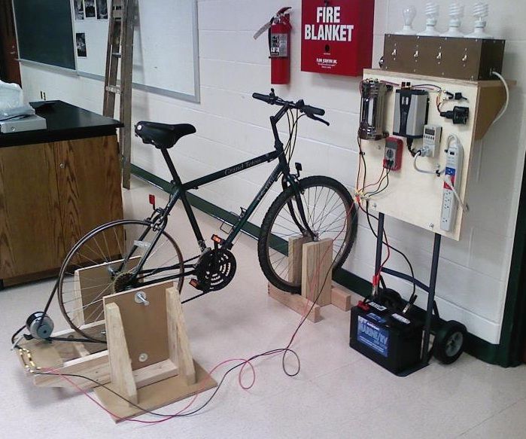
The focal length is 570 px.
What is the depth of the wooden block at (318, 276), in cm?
310.5
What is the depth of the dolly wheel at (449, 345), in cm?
257.6
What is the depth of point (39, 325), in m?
2.430
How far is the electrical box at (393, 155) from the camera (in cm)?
241.4
